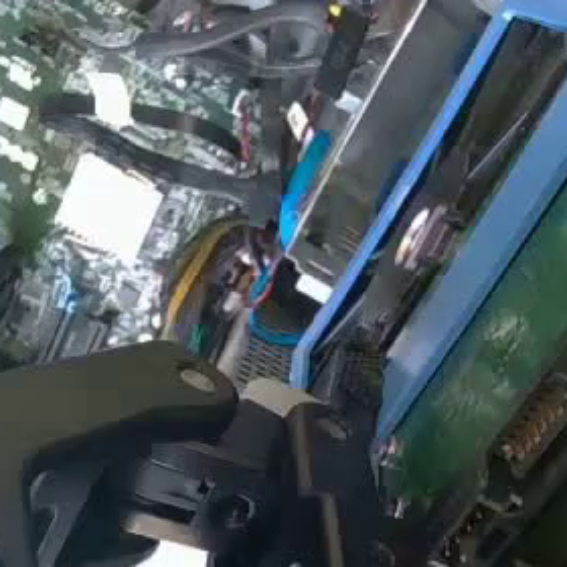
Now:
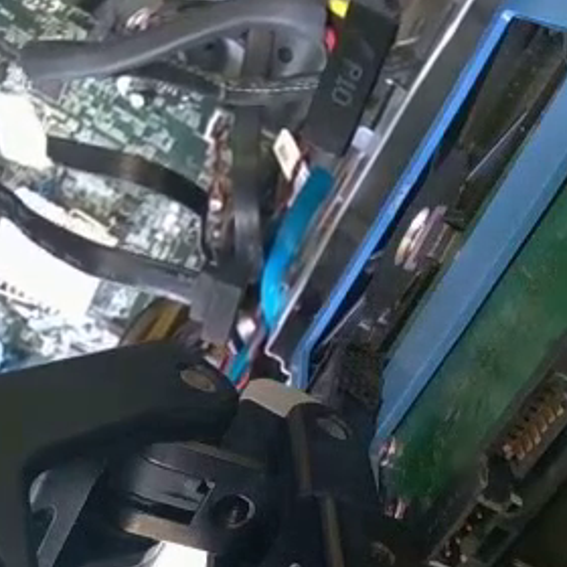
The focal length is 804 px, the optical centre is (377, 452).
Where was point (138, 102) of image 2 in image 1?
[181, 83]
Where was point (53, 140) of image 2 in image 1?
[134, 105]
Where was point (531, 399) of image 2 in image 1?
on the gripper
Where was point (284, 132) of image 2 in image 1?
[295, 104]
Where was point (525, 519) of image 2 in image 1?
on the gripper
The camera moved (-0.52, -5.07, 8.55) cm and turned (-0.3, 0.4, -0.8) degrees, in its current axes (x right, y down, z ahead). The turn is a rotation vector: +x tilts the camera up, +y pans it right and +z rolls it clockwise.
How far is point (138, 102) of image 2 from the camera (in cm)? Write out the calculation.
Match in image 1: (181, 83)
Lens distortion: small
Without the rotation = (181, 83) rotated by (0.3, -0.4, 0.8) degrees = (180, 75)
Disparity in x = 180 − 138 = 42 px
Pixels from centre = 180 − 377 = -197 px
Depth = (focal length × move right − pixels from centre × move ahead) / disparity = (804 × (-0.52) − (-197) × 8.55) / 42 = (-418.08 − (-1684.35)) / 42 = 1266.27 / 42 = 30.1 cm
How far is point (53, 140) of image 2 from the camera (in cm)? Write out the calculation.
Match in image 1: (134, 105)
Lens distortion: small
Without the rotation = (134, 105) rotated by (0.3, -0.4, 0.8) degrees = (132, 96)
Disparity in x = 132 − 53 = 79 px
Pixels from centre = 132 − 377 = -245 px
Depth = (focal length × move right − pixels from centre × move ahead) / disparity = (804 × (-0.52) − (-245) × 8.55) / 79 = (-418.08 − (-2094.75)) / 79 = 1676.67 / 79 = 21.2 cm
